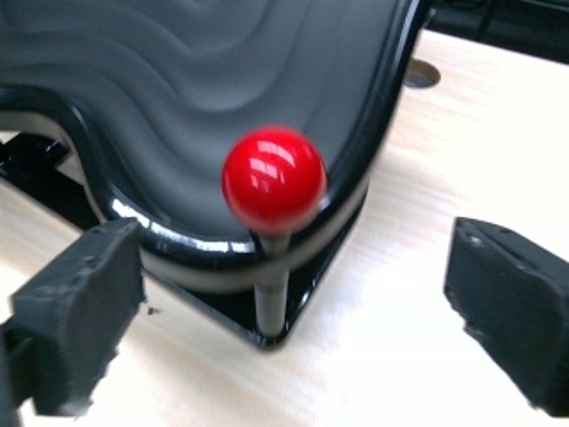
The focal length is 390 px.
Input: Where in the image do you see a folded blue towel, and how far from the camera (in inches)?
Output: I don't see any folded blue towel in this image.
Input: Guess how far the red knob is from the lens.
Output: 4.3 in
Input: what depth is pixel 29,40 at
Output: 7.7 in
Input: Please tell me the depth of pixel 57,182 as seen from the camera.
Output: 11.0 in
